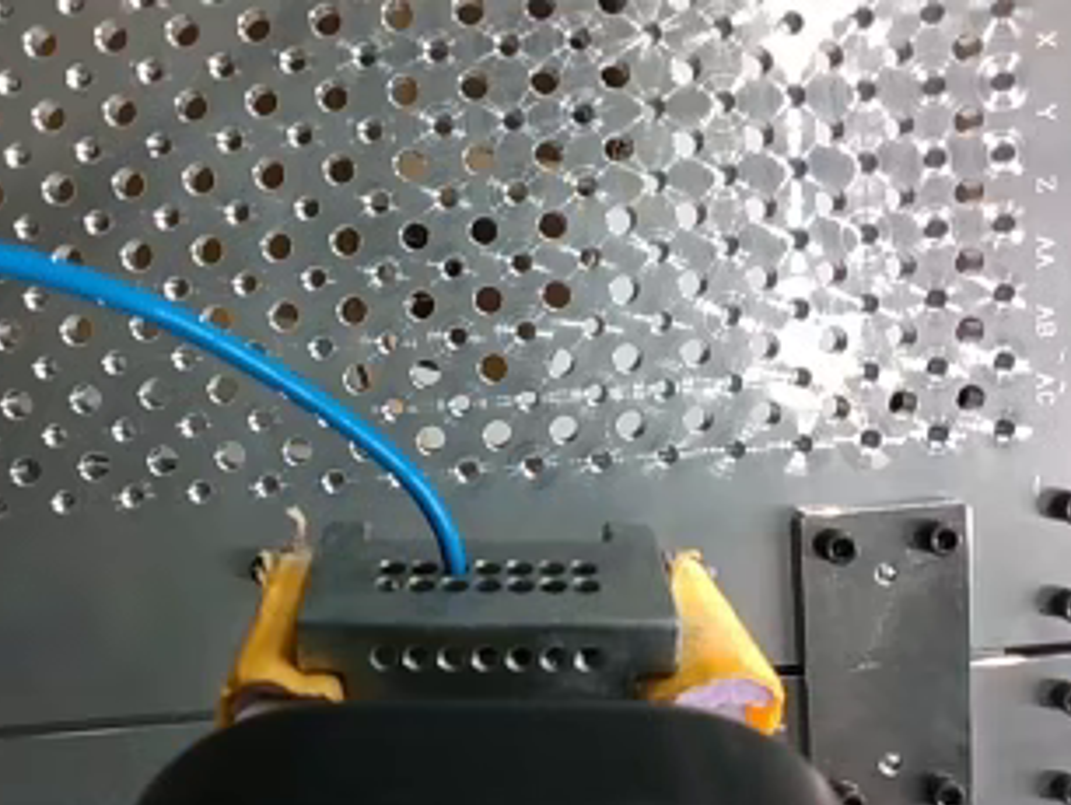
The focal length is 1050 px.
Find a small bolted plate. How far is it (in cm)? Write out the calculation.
Position in the image: (880, 554)
Endpoints: (803, 661), (967, 661)
Size in pixels = 967 - 803 = 164 px
True size ~ 4.9 cm
Distance = focal length * true size / size in pixels = 1050 * 4.9 / 164 = 31.4 cm
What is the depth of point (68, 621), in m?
0.319
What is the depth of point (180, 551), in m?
0.317
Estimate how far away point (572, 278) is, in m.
0.307
